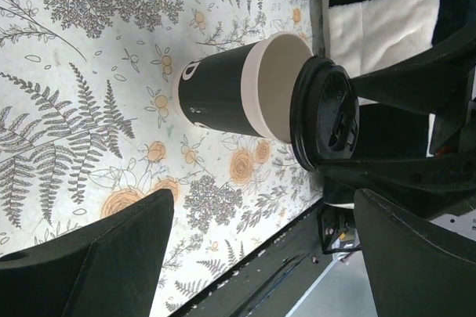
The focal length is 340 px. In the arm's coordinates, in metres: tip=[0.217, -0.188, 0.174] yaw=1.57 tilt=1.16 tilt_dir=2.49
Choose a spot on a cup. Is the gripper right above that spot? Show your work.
Cup: pixel (232, 91)
Spot straight below the gripper: (84, 168)
Error right in the picture ~ 0.066 m
Error up in the picture ~ 0.055 m
Picture right, in the arm's axes = (cos(yaw), sin(yaw)) = (cos(1.57), sin(1.57)) = (0.001, 1.000)
Picture up, in the arm's axes = (-sin(yaw), cos(yaw)) = (-1.000, 0.001)
Move = error right * picture right + error up * picture up = 0.066 * (0.001, 1.000) + 0.055 * (-1.000, 0.001) = (-0.055, 0.066) m
Goal = tip + move = (0.217, -0.188) + (-0.055, 0.066) = (0.162, -0.122) m
Distance to move = sqrt((-0.055)**2 + 0.066**2) = 0.086 m
Lined up (within 0.02 m)? 0.086 >= 0.02, so no
